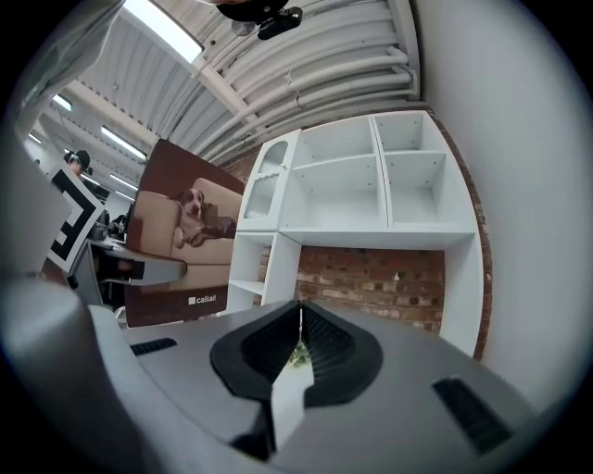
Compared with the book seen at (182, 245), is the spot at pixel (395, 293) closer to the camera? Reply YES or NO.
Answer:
NO
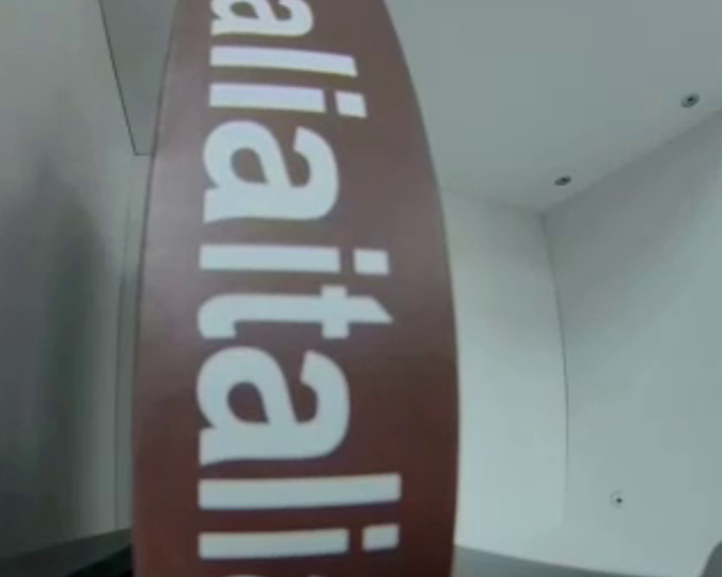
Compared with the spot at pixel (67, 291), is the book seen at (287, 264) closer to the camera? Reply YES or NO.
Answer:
YES
